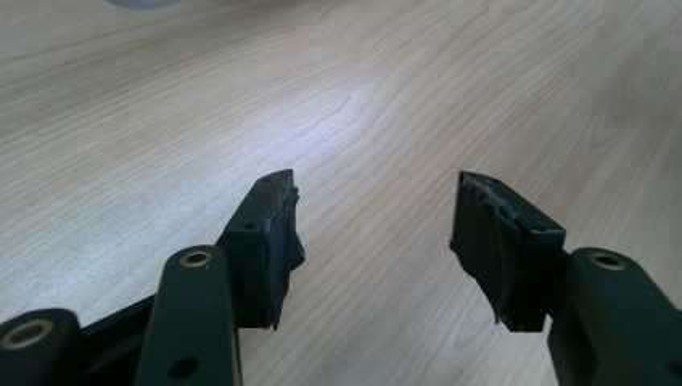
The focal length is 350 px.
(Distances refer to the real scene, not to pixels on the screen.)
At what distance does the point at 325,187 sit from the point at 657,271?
23.7cm

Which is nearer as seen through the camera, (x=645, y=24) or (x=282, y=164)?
(x=282, y=164)

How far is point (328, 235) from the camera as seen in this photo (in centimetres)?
16.2

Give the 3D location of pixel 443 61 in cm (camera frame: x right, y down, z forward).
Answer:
(6.6, -8.6, 22.7)

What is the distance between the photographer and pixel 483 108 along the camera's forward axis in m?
0.23

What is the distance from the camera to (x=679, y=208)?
0.875 feet

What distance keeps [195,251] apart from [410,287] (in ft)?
0.39

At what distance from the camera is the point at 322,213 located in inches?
6.47

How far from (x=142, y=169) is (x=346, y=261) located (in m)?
0.10

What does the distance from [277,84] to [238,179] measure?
0.184 ft

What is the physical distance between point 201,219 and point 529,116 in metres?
0.22

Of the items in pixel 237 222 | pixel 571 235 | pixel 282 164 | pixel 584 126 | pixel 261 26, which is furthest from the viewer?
pixel 584 126

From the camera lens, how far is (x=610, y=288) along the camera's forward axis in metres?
0.06

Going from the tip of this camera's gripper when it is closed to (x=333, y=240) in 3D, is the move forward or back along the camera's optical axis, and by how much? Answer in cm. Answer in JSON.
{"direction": "forward", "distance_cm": 5.0}

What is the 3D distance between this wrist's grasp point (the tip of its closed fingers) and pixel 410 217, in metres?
0.07

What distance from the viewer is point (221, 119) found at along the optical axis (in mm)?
162

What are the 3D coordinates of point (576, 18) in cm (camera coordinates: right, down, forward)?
(20.7, -15.4, 30.5)

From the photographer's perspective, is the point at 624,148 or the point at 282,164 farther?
the point at 624,148

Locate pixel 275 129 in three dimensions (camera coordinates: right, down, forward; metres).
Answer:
(-0.032, -0.031, 0.170)

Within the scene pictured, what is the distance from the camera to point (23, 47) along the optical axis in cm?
14.3

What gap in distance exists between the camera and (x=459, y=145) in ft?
0.68

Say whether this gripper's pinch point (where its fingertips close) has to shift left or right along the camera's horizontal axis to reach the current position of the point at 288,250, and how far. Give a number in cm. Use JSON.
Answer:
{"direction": "left", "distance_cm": 2.4}

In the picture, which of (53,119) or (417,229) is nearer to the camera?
(53,119)

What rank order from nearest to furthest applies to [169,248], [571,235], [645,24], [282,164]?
[169,248] → [282,164] → [571,235] → [645,24]

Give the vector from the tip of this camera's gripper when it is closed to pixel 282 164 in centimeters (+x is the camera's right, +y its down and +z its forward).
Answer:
(-3.8, -1.5, 5.4)

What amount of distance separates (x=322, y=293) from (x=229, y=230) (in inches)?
3.49

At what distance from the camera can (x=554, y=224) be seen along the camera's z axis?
0.07 metres
